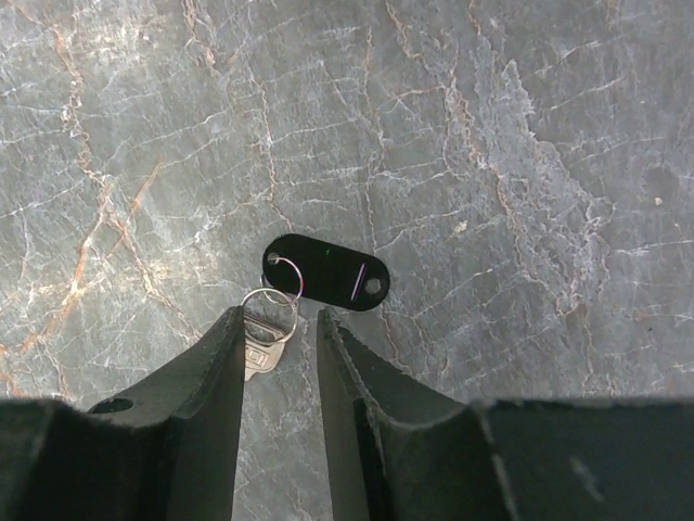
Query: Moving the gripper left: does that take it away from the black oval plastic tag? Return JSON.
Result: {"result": true}
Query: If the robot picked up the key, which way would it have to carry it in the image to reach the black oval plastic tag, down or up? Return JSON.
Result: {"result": "up"}
